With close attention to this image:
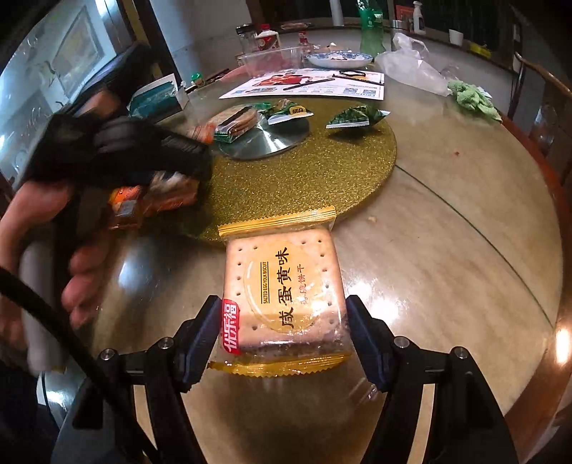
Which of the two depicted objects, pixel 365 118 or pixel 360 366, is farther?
pixel 365 118

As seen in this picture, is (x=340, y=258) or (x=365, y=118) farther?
(x=365, y=118)

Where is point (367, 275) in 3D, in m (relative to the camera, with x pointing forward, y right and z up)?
(0.155, 0.063, -0.025)

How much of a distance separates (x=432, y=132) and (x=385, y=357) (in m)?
0.312

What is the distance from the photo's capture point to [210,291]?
17.2 centimetres

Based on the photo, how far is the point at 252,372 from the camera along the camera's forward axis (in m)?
0.096

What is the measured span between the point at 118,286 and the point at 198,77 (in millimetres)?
633

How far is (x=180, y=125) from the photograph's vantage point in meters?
0.401

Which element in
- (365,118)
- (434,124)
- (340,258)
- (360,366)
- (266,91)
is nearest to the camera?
(360,366)

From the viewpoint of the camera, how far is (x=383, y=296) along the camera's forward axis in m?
0.143

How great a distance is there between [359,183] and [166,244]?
201mm

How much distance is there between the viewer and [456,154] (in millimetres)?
204

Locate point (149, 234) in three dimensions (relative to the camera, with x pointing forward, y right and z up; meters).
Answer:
(0.226, -0.158, 0.009)

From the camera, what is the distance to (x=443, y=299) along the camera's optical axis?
0.129 metres

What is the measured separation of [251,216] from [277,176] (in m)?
0.051

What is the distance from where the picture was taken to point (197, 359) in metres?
0.076

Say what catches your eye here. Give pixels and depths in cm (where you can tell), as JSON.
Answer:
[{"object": "metal disc", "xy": [268, 139], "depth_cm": 23.7}, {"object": "white plastic bag", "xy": [410, 67]}, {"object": "green cloth", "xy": [471, 97]}, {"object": "blue-patterned plate", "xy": [340, 59]}, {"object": "printed sheet", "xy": [307, 83], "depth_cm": 33.3}, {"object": "green bottle", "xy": [371, 28]}]

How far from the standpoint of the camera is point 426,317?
0.416ft
